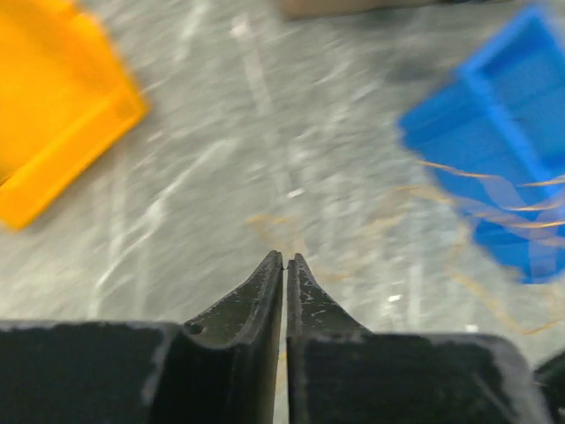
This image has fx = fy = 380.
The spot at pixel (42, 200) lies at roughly 24.6 centimetres from the camera.
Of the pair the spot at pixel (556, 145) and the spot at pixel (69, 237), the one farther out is the spot at pixel (556, 145).
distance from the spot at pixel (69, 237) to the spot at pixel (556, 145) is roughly 49.9 centimetres
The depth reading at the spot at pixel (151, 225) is 29.8 centimetres.
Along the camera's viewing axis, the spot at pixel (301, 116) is 36.6 centimetres out.
